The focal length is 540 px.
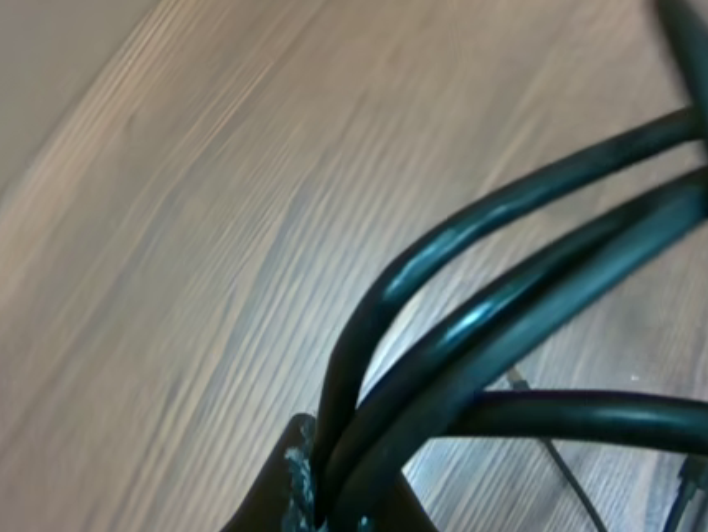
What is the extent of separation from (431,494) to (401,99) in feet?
0.944

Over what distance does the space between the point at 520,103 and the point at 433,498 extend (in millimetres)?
284

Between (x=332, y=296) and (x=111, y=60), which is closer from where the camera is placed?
(x=332, y=296)

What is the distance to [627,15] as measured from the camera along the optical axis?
1.352ft

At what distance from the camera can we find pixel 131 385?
15.27 inches

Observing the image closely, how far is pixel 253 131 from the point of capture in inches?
17.52

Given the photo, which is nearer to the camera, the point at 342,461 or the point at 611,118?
the point at 342,461

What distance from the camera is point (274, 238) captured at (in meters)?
0.405

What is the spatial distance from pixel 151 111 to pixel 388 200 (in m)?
0.241

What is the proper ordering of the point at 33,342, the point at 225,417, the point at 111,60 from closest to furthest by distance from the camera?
1. the point at 225,417
2. the point at 33,342
3. the point at 111,60

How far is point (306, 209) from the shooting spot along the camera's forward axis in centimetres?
40.9

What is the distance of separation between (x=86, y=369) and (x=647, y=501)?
1.251 feet

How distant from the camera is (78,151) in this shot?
47.8cm

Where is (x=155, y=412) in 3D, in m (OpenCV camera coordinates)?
(-0.140, 0.103, 0.377)

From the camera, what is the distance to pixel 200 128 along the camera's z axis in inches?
18.04

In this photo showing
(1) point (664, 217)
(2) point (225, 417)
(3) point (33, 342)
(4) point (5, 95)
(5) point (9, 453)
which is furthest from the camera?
(4) point (5, 95)

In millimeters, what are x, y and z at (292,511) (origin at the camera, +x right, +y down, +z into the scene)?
(-7, 28, 62)

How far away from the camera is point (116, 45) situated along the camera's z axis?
51.0 cm

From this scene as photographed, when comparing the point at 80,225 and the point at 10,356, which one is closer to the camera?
the point at 10,356

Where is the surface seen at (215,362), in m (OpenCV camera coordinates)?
(-0.098, 0.068, 0.380)

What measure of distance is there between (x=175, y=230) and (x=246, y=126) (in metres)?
0.106

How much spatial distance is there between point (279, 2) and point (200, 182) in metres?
0.193

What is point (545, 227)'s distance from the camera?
14.42 inches
